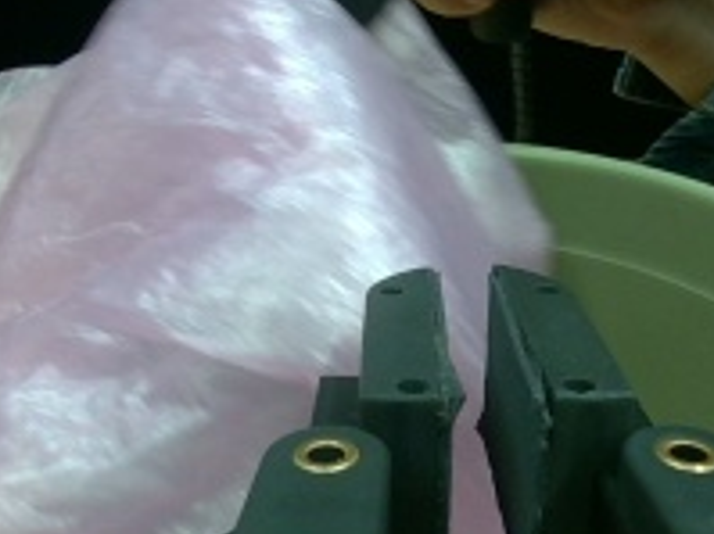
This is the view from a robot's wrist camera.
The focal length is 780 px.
distance camera the surface at <615, 327>
Give it in cm.
25.0 cm.
I need to know: is the surface at <604, 216> nearer the camera than the surface at <278, 517> is? Return a boolean.
False
Calculate the distance from the surface at <604, 216> to the surface at <697, 374>. Give it in cm.
5.8 cm.
Need depth of the surface at <697, 374> from the camera. Give it in cm.
23.8 cm.
